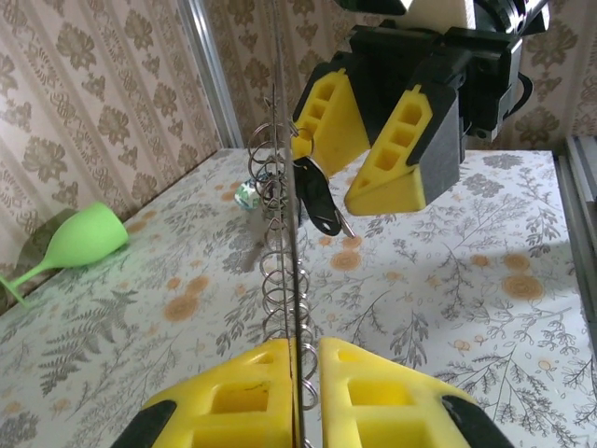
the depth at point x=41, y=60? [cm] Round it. 55 centimeters.
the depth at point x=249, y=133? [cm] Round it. 94 centimeters.
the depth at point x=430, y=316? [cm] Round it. 38 centimeters.
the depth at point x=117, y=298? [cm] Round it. 50 centimeters.
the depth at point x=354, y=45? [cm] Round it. 20 centimeters.
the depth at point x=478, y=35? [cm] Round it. 17 centimeters.
